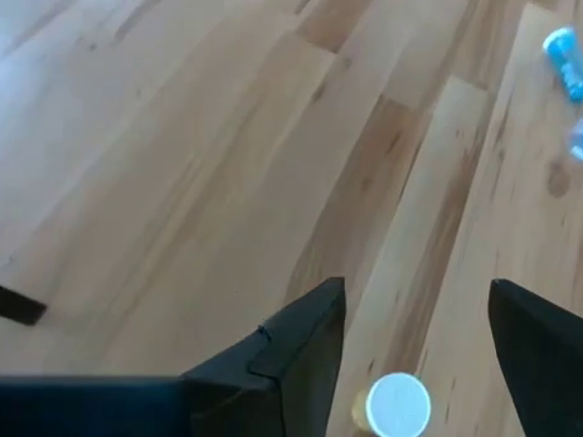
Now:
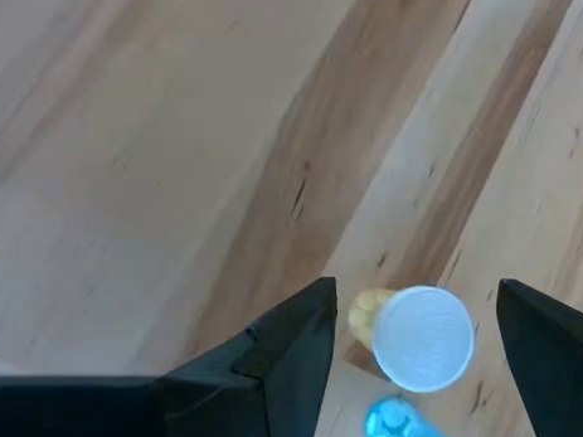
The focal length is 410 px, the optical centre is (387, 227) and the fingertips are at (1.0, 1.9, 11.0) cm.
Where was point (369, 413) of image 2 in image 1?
out of view
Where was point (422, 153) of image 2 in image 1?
[389, 284]
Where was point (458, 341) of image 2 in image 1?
[422, 406]
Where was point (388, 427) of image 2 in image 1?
out of view
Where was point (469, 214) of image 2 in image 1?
[429, 321]
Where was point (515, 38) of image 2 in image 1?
[444, 193]
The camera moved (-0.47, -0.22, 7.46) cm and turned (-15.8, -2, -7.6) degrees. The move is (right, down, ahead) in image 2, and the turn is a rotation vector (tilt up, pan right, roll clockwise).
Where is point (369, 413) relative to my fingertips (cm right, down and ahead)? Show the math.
Match in image 1: out of view, so can't triangulate
Depth by eye ≈ 15.9 cm
Right of the camera = (x - centre x) · depth / focal length = (369 - 387) · 15.9 / 410 = -0.7 cm
Down from the camera = (y - centre y) · depth / focal length = (413 - 227) · 15.9 / 410 = 7.2 cm
Offset = (right, down, depth) - fingertips = (-0.7, 7.2, 15.9) - (1.0, 1.9, 11.0) = (-1.7, 5.3, 4.9) cm
Is that point where the fingertips would close? no
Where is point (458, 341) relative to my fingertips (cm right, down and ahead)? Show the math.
Match in image 1: (422, 406)
Lens distortion: small
With the camera's turn undone = (422, 406) rotated by (15.8, 2, 7.6) degrees = (418, 287)
Shift in y = 287 - 341 = -54 px
Pixels from centre = 287 - 227 = 60 px
Depth = (focal length · move down - pixels from centre · move ahead) / shift = (410 · (-0.22) - 60 · 7.46) / (-54) = (-90.2 - 447.6) / (-54) = -537.8 / (-54) = 10.0 cm
Right of the camera = (x - centre x) · depth / focal length = (458 - 387) · 10.0 / 410 = 1.7 cm
Down from the camera = (y - centre y) · depth / focal length = (341 - 227) · 10.0 / 410 = 2.8 cm
Offset = (right, down, depth) - fingertips = (1.7, 2.8, 10.0) - (1.0, 1.9, 11.0) = (0.7, 0.9, -1.0) cm
Is that point where the fingertips would close? yes
